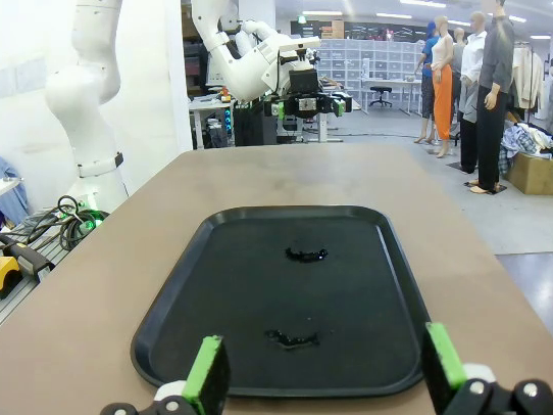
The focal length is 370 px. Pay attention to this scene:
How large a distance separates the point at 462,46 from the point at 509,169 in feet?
4.775

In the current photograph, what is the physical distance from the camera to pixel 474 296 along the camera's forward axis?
12.36 inches

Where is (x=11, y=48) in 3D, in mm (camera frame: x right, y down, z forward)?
(-1636, -993, 1729)

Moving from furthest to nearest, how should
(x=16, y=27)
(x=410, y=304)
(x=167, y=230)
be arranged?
(x=16, y=27), (x=167, y=230), (x=410, y=304)

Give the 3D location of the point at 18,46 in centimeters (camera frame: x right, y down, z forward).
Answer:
(-157.1, -99.1, 172.7)

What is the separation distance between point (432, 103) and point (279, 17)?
2.552m

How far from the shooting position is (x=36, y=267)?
620 millimetres

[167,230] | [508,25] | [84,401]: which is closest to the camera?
[84,401]

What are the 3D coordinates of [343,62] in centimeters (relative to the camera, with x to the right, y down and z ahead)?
(94.0, -207.1, 500.0)

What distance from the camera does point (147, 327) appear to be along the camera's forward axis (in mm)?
308

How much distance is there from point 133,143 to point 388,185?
162.5cm

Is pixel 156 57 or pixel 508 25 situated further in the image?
pixel 508 25

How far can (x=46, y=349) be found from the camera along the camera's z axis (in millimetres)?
295

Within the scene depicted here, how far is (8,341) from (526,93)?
4.329m

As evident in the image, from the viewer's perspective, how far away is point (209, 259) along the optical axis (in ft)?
1.419

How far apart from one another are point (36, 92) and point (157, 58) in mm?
855

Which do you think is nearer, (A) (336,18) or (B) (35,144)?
(B) (35,144)

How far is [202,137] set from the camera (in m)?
3.203

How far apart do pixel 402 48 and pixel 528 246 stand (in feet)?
12.572

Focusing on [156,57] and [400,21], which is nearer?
[156,57]

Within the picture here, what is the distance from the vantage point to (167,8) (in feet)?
5.374

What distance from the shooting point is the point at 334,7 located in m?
4.807

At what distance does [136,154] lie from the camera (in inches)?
75.14
